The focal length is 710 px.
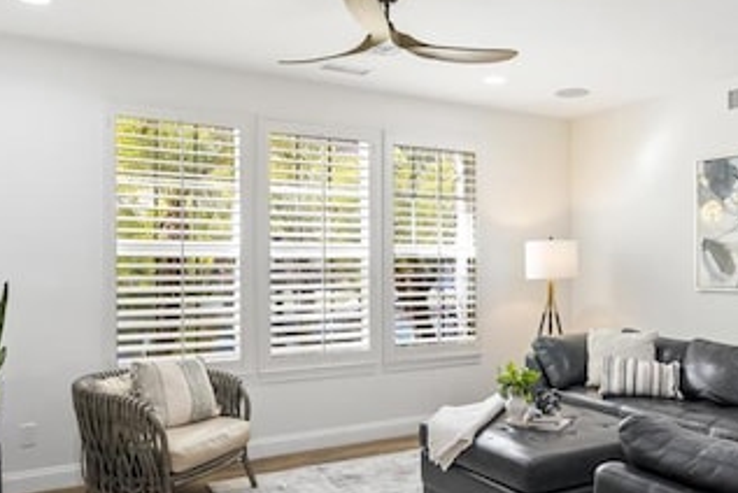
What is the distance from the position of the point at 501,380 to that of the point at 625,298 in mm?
2568

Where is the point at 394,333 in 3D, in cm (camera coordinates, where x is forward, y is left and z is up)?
(569, -23, -70)

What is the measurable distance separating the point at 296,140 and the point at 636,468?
3.71 metres

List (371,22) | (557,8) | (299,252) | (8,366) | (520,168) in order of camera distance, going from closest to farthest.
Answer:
(371,22), (557,8), (8,366), (299,252), (520,168)

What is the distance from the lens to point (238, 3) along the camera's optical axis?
387 centimetres

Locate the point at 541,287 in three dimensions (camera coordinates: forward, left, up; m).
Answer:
(6.44, -1.61, -0.38)

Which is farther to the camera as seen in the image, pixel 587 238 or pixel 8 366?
pixel 587 238

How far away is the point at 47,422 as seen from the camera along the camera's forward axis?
457cm

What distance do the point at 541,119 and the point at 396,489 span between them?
3.67 metres

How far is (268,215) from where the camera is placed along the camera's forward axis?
5186 millimetres

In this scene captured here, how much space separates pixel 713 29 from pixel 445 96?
7.37ft

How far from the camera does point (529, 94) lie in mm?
5635

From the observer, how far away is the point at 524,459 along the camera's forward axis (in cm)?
326

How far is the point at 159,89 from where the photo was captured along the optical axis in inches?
194

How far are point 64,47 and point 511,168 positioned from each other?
357 cm

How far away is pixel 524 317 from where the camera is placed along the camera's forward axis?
20.8 ft

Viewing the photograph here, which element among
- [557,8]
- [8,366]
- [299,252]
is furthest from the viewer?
[299,252]

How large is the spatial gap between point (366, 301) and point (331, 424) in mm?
975

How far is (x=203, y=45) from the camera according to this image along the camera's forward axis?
4.62 m

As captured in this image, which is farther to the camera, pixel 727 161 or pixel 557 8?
pixel 727 161

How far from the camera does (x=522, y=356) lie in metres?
6.31

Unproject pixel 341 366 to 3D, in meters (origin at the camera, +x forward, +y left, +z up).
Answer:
(5.45, 0.19, -0.92)

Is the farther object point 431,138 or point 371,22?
point 431,138
